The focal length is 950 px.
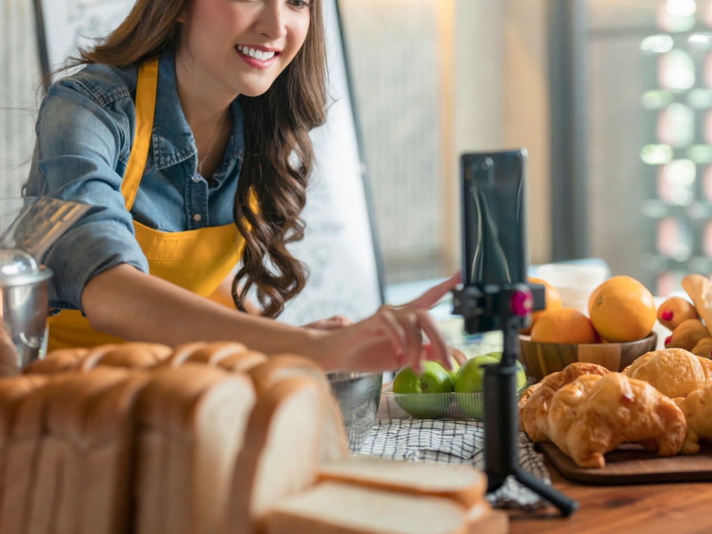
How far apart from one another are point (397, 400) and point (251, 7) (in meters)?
0.70

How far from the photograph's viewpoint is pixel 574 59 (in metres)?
4.61

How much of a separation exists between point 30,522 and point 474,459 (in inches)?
20.8

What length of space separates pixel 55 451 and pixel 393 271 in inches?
142

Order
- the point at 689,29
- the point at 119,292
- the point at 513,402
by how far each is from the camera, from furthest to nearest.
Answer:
1. the point at 689,29
2. the point at 119,292
3. the point at 513,402

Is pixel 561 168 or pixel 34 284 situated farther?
pixel 561 168

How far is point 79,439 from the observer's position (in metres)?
0.85

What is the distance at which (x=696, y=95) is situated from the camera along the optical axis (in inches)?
167

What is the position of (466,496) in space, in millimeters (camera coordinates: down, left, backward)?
(208, -101, -864)

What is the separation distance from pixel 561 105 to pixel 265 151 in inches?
124

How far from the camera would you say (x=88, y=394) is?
86 centimetres

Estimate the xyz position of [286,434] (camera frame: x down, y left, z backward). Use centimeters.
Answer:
(15, 6, -84)

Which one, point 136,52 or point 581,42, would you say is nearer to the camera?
point 136,52

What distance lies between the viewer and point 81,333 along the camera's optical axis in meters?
1.66

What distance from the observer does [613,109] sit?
4.59m

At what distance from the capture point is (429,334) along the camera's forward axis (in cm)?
102

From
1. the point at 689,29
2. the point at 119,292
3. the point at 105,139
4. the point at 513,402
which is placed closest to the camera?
the point at 513,402

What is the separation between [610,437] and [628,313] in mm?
375

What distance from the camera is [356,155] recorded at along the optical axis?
331 centimetres

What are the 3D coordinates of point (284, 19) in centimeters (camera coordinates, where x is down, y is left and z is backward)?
(-42, 12, -160)

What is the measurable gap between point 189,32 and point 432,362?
2.40ft

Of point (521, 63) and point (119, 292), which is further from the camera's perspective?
point (521, 63)

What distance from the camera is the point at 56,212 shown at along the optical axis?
1.09 m
